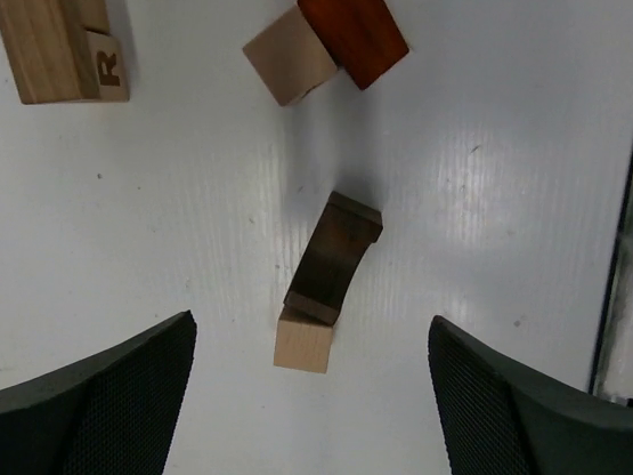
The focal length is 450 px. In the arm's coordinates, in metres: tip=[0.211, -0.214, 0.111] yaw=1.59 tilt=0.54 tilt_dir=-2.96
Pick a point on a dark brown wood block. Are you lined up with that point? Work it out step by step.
Dark brown wood block: pixel (349, 226)
Going straight down, the gripper lands at: (334, 244)
Offset right in the image ≈ 0.008 m
Offset up in the image ≈ 0.011 m
Image right, in the arm's axes = (cos(yaw), sin(yaw)) = (cos(1.59), sin(1.59)) = (-0.019, 1.000)
Image up, in the arm's axes = (-sin(yaw), cos(yaw)) = (-1.000, -0.019)
Move = offset right * image right + offset up * image up = 0.008 * (-0.019, 1.000) + 0.011 * (-1.000, -0.019) = (-0.011, 0.008) m
New position = tip + move = (0.211, -0.214) + (-0.011, 0.008) = (0.200, -0.206) m
Length of the move = sqrt((-0.011)^2 + 0.008^2) = 0.014 m
Lined up (within 0.02 m)? 0.014 < 0.02, so yes
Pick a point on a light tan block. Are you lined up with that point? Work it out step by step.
Light tan block: pixel (303, 340)
Going straight down, the gripper lands at: (334, 244)
Offset right in the image ≈ -0.014 m
Offset up in the image ≈ -0.051 m
Image right, in the arm's axes = (cos(yaw), sin(yaw)) = (cos(1.59), sin(1.59)) = (-0.019, 1.000)
Image up, in the arm's axes = (-sin(yaw), cos(yaw)) = (-1.000, -0.019)
Move = offset right * image right + offset up * image up = -0.014 * (-0.019, 1.000) + (-0.051) * (-1.000, -0.019) = (0.051, -0.013) m
New position = tip + move = (0.211, -0.214) + (0.051, -0.013) = (0.262, -0.227) m
Length of the move = sqrt(0.051^2 + (-0.013)^2) = 0.053 m
Lined up (within 0.02 m)? 0.053 >= 0.02, so no
